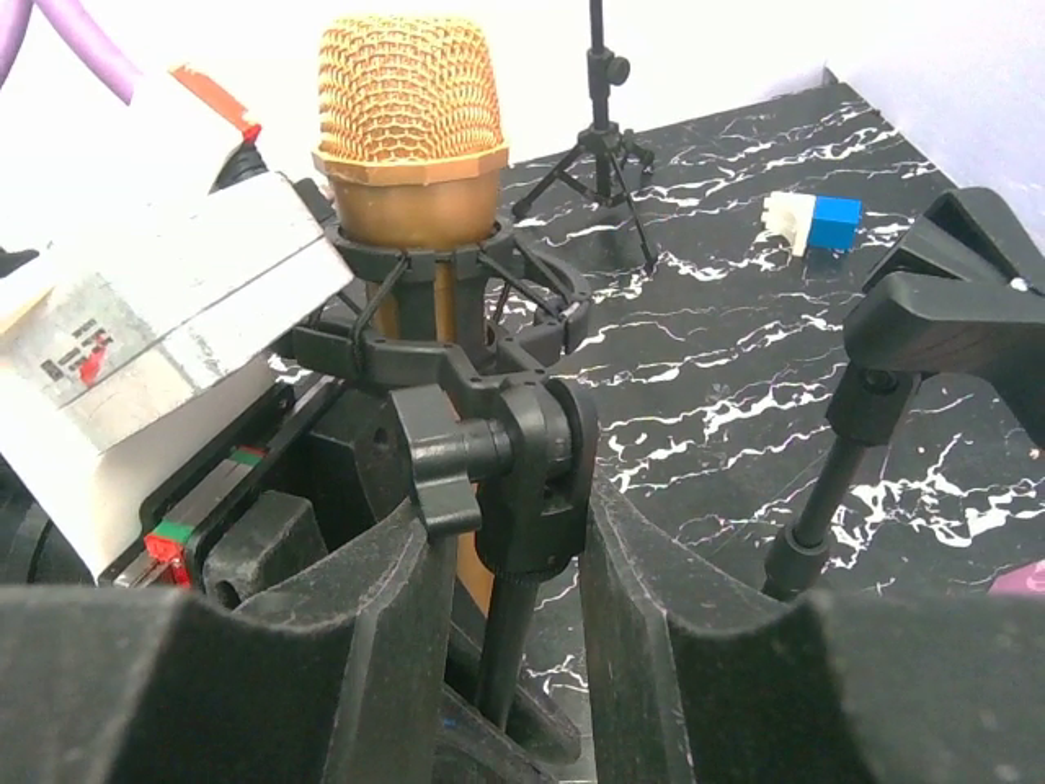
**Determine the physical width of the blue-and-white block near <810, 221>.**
4.3cm

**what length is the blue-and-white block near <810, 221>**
8.2cm

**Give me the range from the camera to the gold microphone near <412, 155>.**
14.5cm

